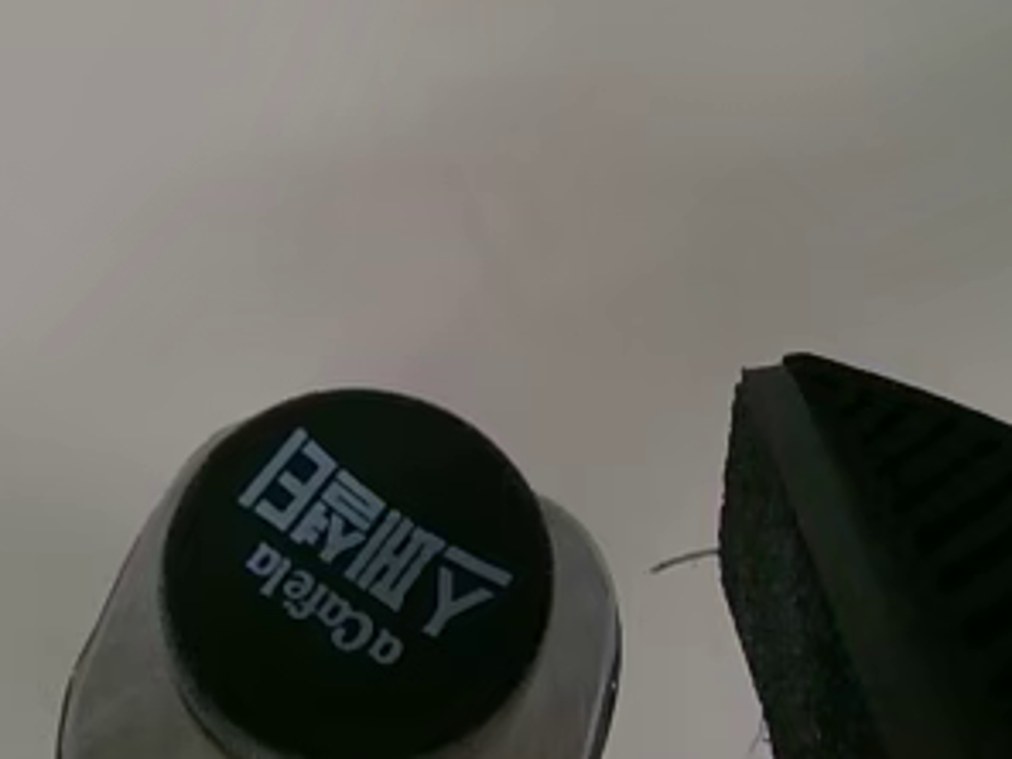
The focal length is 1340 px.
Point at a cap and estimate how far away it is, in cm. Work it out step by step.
Pixel: (353, 555)
Edge pixels: (208, 731), (493, 446)
Size in pixels = √((493 − 208)² + (731 − 446)²) = 403 px
True size ≈ 3.9 cm
Distance = focal length × true size ÷ size in pixels = 1340 × 3.9 ÷ 403 = 13.0 cm
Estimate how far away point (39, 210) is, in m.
0.33
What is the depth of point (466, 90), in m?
0.36
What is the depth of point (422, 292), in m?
0.33
